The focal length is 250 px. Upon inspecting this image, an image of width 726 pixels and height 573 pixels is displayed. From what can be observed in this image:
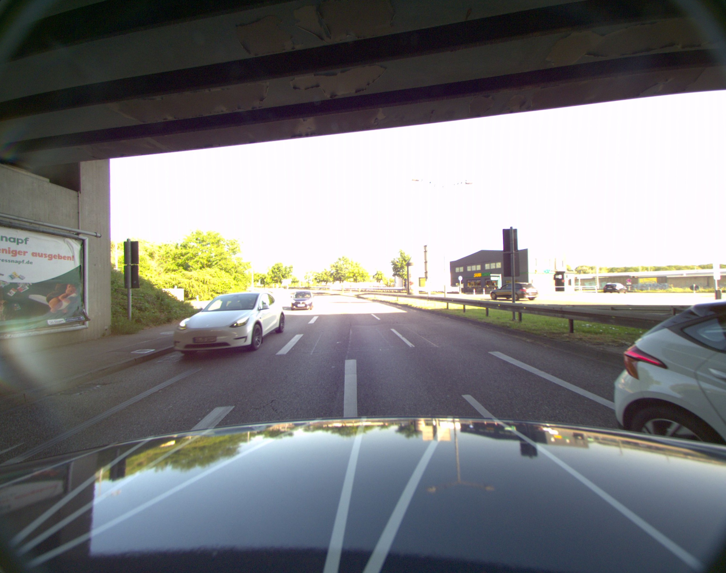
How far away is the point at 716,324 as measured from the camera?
6.02 ft

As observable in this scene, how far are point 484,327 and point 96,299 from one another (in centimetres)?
1281

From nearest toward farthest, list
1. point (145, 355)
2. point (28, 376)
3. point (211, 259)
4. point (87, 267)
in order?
point (28, 376) < point (145, 355) < point (87, 267) < point (211, 259)

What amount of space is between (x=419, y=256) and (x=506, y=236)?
47.9ft

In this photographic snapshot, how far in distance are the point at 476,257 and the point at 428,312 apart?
4136cm

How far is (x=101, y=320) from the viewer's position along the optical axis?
8146 mm

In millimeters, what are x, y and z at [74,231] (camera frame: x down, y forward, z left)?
(-1697, 7452, 8459)

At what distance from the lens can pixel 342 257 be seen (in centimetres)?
6102

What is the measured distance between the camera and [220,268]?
53917 millimetres

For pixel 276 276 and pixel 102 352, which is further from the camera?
pixel 276 276

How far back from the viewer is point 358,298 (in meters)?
37.2

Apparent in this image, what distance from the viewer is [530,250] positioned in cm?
4124

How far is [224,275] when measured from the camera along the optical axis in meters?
45.6

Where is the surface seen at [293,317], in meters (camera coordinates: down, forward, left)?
(1.80, 16.21, 4.52)

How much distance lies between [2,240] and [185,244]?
5429 centimetres

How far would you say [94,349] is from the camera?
723cm

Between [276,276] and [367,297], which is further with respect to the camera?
[276,276]

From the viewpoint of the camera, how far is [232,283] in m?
46.4

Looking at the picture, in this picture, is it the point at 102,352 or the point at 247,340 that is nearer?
the point at 247,340

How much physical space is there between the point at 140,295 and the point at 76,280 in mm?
6630

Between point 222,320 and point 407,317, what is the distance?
9.19 metres

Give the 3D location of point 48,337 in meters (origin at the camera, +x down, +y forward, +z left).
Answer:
(1.26, 6.67, 8.26)

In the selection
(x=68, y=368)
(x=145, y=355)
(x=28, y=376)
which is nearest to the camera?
(x=28, y=376)
